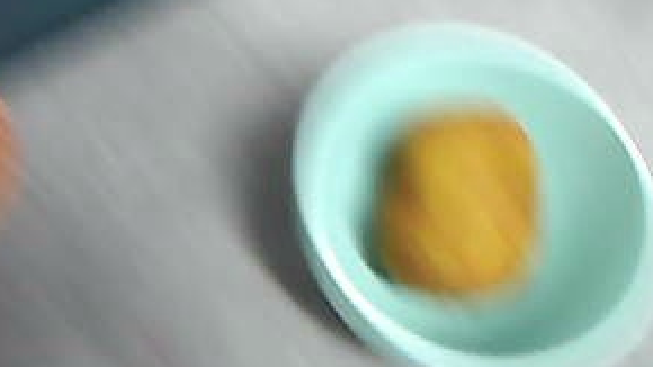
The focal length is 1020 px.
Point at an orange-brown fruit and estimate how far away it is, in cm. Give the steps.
Position in the image: (460, 190)
Edge pixels: (454, 293), (462, 111)
Span in the image = √((462 − 454)² + (293 − 111)²) = 182 px
Physical span ≈ 6.2 cm
Distance = focal length × physical span / span in the image = 1020 × 6.2 / 182 = 34.7 cm
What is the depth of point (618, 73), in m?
0.433
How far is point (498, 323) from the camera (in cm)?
34.8
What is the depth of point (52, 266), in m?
0.317
